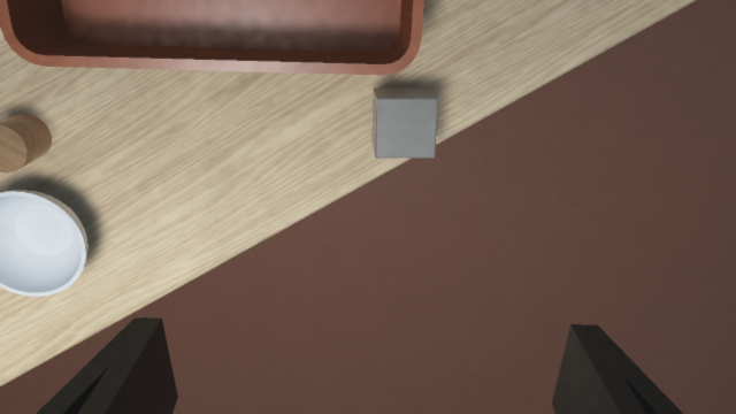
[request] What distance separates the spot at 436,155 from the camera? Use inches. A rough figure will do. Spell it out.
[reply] Forty-six inches.
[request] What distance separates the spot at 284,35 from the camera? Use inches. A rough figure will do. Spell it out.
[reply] Fifteen inches.
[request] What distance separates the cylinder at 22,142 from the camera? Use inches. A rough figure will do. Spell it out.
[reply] Fifteen inches.
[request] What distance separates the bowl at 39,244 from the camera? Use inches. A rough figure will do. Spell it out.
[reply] Seventeen inches.
